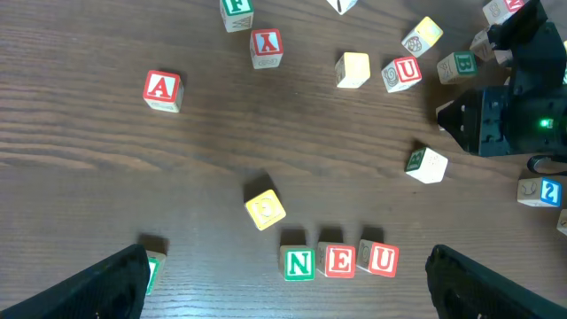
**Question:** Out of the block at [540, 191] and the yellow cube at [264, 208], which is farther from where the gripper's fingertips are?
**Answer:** block

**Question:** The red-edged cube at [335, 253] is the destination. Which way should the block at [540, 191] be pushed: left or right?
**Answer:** left

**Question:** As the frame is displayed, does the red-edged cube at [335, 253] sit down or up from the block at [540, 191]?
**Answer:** down

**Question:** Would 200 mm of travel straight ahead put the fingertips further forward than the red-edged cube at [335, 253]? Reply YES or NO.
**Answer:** YES

